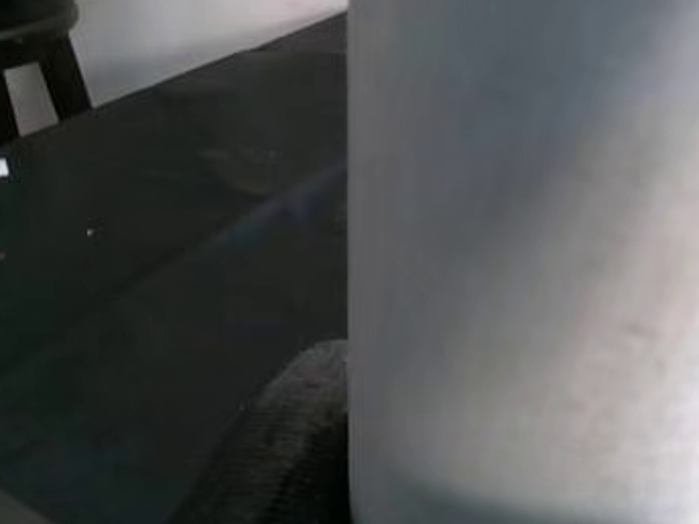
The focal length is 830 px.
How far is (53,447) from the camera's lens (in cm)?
27.5

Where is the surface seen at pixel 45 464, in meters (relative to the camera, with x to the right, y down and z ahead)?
(-0.094, 0.063, 0.269)

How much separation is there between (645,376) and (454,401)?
0.040 ft

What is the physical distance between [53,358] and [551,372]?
0.960ft

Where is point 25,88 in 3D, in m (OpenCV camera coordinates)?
(-0.335, -0.181, 0.908)

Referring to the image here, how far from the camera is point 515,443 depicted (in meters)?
0.052

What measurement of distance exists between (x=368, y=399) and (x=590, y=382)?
17 mm

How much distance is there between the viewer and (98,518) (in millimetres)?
250

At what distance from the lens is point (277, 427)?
0.239 feet

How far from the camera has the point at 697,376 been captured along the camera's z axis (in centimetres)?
4.9

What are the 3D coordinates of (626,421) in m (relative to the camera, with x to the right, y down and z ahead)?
(0.017, 0.010, 0.050)

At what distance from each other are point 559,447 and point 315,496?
0.022 m

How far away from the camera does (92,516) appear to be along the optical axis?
0.251 m

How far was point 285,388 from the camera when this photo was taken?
0.256 ft

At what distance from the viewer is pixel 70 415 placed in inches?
11.36

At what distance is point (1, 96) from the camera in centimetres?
90.4
